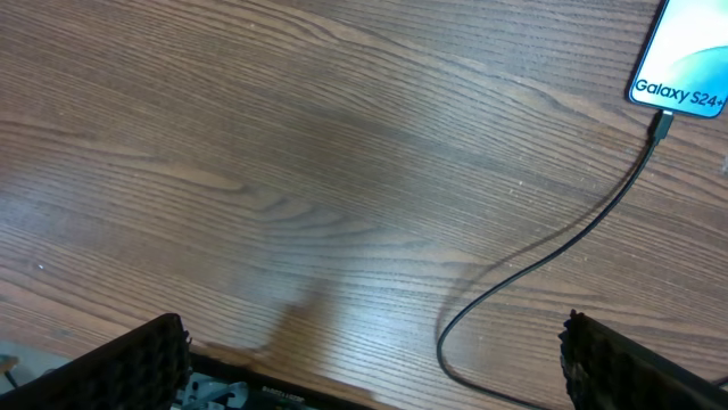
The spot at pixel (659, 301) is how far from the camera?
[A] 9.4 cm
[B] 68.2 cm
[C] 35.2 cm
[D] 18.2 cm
C
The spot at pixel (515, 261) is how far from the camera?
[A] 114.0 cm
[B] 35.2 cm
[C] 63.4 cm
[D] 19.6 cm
B
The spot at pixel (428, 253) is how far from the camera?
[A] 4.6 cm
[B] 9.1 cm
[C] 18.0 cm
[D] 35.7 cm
D
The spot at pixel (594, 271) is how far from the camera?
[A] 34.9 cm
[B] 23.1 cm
A
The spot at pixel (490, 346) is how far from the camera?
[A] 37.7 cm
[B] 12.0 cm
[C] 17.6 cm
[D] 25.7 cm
A
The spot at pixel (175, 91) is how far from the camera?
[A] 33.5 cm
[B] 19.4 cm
A
